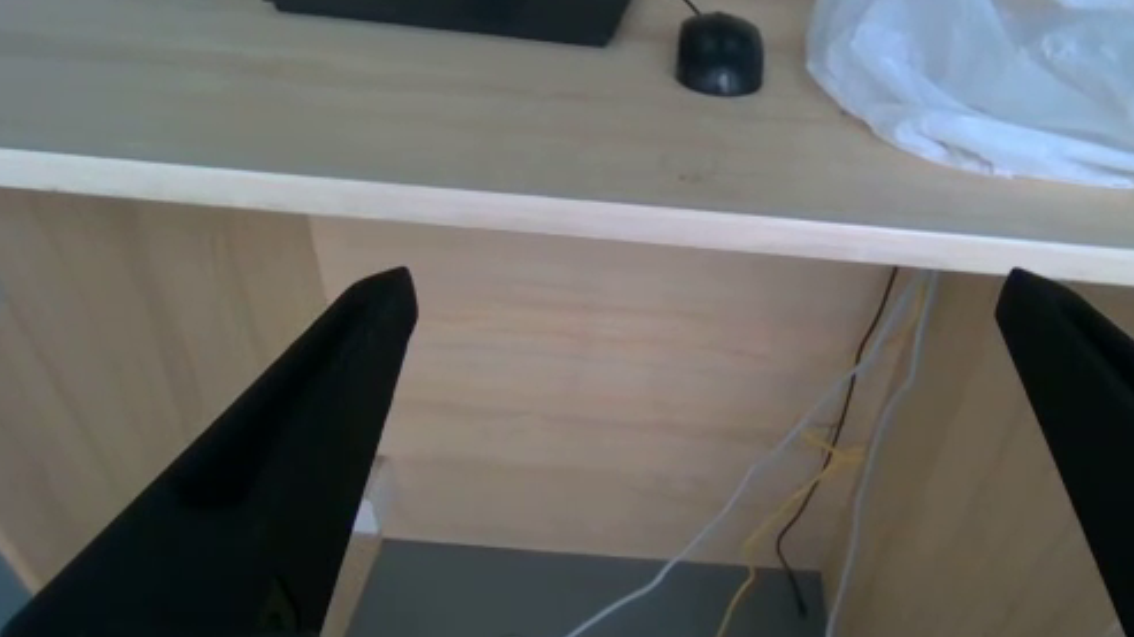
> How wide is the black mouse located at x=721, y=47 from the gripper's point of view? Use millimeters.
Looks like 46 mm.
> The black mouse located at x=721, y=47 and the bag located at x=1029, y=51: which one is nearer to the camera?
The bag is closer to the camera.
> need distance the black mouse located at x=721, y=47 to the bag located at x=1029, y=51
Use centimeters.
Estimated: 15.4 cm.
